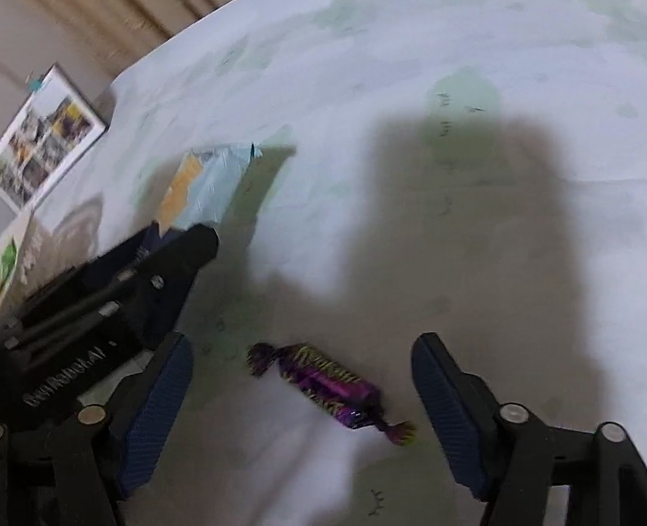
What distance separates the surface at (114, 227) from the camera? Approximately 30.1 cm.
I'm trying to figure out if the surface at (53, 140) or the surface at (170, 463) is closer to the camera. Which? Closer: the surface at (170, 463)
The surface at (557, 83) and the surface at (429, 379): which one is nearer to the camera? It looks like the surface at (429, 379) is nearer.
